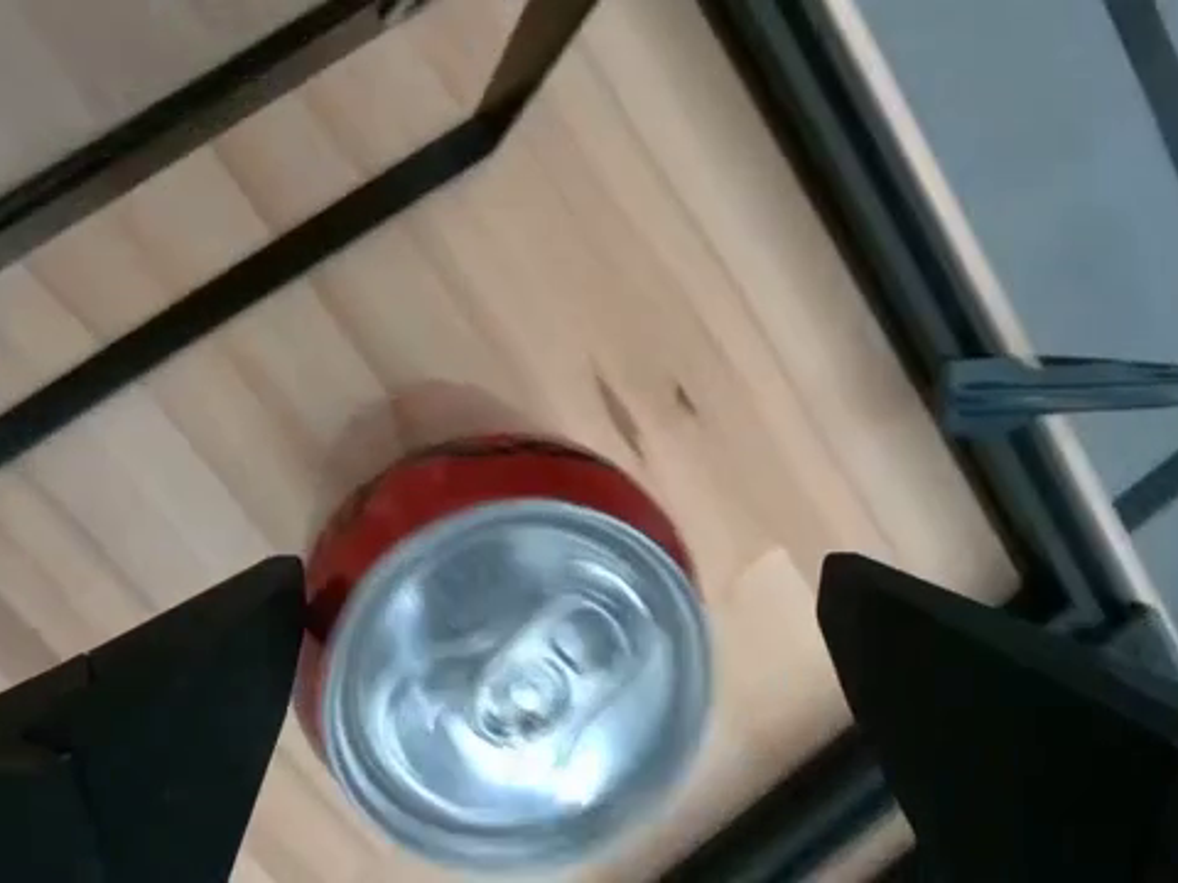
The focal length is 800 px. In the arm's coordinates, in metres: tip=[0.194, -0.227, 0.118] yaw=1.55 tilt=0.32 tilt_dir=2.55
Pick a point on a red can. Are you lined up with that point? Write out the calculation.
Red can: at (516, 663)
Going straight down, the gripper lands at: (576, 581)
Offset right in the picture ≈ -0.008 m
Offset up in the picture ≈ -0.011 m
Picture right, in the arm's axes = (cos(yaw), sin(yaw)) = (cos(1.55), sin(1.55)) = (0.021, 1.000)
Picture up, in the arm's axes = (-sin(yaw), cos(yaw)) = (-1.000, 0.021)
Move = offset right × picture right + offset up × picture up = -0.008 × (0.021, 1.000) + (-0.011) × (-1.000, 0.021) = (0.011, -0.008) m
Goal = tip + move = (0.194, -0.227) + (0.011, -0.008) = (0.205, -0.235) m
Distance to move = √(0.011² + (-0.008)²) = 0.014 m
Lined up (within 0.02 m)? 0.014 < 0.02, so yes
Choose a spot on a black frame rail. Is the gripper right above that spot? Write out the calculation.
Black frame rail: at (872, 148)
Going straight down, the gripper lands at: (576, 581)
Offset right in the picture ≈ 0.110 m
Offset up in the picture ≈ 0.091 m
Picture right, in the arm's axes = (cos(yaw), sin(yaw)) = (cos(1.55), sin(1.55)) = (0.021, 1.000)
Picture up, in the arm's axes = (-sin(yaw), cos(yaw)) = (-1.000, 0.021)
Move = offset right × picture right + offset up × picture up = 0.110 × (0.021, 1.000) + 0.091 × (-1.000, 0.021) = (-0.089, 0.112) m
Goal = tip + move = (0.194, -0.227) + (-0.089, 0.112) = (0.105, -0.115) m
Distance to move = √((-0.089)² + 0.112²) = 0.143 m
Lined up (within 0.02 m)? 0.143 ≥ 0.02, so no
